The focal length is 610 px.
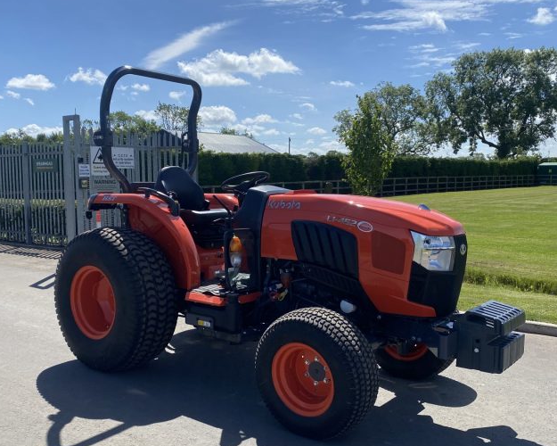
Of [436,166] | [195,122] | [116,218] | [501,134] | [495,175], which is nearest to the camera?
[195,122]

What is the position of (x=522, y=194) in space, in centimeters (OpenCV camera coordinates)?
(1422, -163, 3586)

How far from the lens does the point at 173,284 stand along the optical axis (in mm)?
4874

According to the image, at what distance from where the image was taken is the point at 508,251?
11903 millimetres

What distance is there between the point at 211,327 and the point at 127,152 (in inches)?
292

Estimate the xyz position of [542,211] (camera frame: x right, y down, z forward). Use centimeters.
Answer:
(968, -41, 2258)

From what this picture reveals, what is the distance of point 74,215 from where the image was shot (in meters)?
11.8

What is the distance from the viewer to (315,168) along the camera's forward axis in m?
31.6

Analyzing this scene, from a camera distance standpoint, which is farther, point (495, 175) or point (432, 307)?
point (495, 175)

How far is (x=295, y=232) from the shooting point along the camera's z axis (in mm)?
4364

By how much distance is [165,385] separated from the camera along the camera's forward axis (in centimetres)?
478

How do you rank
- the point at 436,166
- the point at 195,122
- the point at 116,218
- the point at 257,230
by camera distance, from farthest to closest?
the point at 436,166, the point at 116,218, the point at 195,122, the point at 257,230

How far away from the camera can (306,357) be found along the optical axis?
3.97 metres

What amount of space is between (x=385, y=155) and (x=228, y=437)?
74.2 feet

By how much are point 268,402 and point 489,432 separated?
4.86 ft

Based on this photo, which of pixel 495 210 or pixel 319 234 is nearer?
pixel 319 234

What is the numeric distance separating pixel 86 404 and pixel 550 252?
9910 mm

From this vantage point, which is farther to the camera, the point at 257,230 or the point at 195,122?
the point at 195,122

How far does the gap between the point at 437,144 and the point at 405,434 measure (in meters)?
66.9

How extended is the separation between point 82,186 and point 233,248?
7.38 metres

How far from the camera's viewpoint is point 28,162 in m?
13.0

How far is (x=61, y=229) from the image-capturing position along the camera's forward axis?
12846 millimetres

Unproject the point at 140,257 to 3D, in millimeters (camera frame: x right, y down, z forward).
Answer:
(-1083, 269, 4792)
